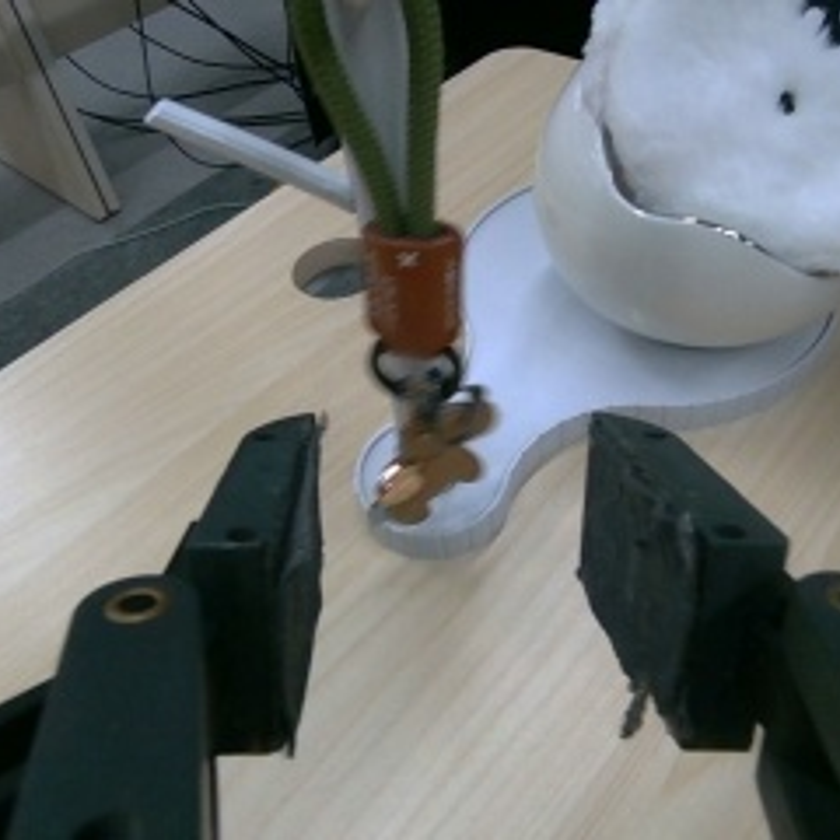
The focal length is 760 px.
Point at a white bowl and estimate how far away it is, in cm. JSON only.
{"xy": [687, 285], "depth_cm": 25.5}
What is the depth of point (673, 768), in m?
0.22
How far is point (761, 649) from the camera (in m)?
0.07
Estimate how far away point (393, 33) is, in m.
0.15
